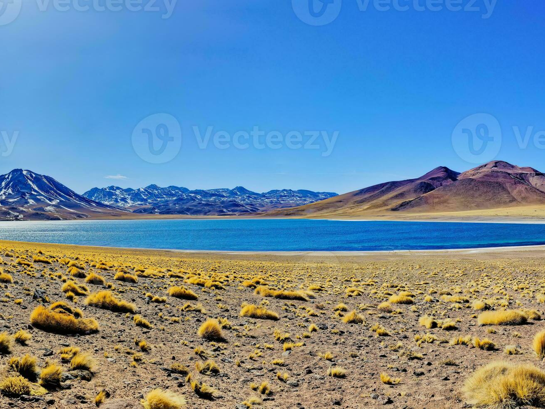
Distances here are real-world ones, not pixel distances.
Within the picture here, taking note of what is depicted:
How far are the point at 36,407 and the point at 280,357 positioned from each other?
492cm

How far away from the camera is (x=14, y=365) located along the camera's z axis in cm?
949

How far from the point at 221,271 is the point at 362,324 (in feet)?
54.9

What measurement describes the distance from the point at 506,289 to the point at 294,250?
4130cm

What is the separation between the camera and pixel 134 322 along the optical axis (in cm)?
1384

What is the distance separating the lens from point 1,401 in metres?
8.27

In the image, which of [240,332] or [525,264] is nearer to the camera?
[240,332]

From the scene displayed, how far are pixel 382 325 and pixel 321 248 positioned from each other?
164 feet

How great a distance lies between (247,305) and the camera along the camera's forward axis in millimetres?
16530

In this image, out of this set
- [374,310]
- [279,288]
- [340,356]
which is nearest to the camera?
[340,356]

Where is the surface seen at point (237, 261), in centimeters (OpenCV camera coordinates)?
(-210, 450, 4118)

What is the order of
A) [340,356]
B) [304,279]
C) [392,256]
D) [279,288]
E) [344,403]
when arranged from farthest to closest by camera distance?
[392,256], [304,279], [279,288], [340,356], [344,403]

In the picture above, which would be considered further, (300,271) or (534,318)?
(300,271)

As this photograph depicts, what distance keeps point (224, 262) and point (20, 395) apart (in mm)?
31493

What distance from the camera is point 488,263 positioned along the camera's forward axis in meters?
33.9

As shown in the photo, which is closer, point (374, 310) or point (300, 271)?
point (374, 310)

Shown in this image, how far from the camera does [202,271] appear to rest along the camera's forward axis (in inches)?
1226

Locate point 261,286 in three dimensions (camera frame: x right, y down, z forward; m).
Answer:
(-0.19, 3.29, 20.97)

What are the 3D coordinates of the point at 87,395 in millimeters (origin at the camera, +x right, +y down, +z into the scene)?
(-2630, 2971, 8918)

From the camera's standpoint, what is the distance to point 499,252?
44046mm

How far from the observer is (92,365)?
10.0 metres

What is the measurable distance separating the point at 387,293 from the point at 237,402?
1341 cm

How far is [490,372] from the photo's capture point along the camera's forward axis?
26.8 feet
